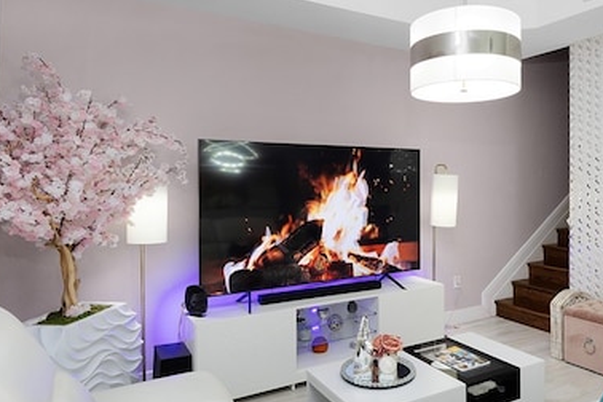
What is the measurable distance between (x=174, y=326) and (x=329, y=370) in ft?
4.19

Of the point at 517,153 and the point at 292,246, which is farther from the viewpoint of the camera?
the point at 517,153

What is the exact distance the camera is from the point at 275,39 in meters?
3.40

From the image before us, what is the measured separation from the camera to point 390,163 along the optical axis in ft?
11.8

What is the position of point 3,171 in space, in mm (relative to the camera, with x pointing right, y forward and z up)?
(-1253, 2187, 132)

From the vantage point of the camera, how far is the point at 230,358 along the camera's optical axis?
2.87 m

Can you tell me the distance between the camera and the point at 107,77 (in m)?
3.00

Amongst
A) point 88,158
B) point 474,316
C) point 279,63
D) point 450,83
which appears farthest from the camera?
point 474,316

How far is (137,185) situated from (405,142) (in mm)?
2234

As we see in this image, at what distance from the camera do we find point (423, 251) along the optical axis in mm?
4016

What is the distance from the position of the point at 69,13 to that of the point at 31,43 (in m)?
0.28

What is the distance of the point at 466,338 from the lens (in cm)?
267

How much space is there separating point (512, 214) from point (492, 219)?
11.8 inches

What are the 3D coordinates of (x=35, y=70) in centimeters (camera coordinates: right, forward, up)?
(-142, 274, 71)

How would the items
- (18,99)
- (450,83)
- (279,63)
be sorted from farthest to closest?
(279,63), (18,99), (450,83)

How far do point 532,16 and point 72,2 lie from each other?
3043 mm

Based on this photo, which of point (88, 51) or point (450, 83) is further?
point (88, 51)

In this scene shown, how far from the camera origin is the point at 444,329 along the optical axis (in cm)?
375

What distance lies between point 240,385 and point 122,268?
1021 mm

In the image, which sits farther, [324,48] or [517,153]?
[517,153]

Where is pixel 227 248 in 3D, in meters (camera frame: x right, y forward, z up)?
(-0.45, 3.09, -0.30)

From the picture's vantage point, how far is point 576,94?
11.9 ft

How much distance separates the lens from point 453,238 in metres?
4.16
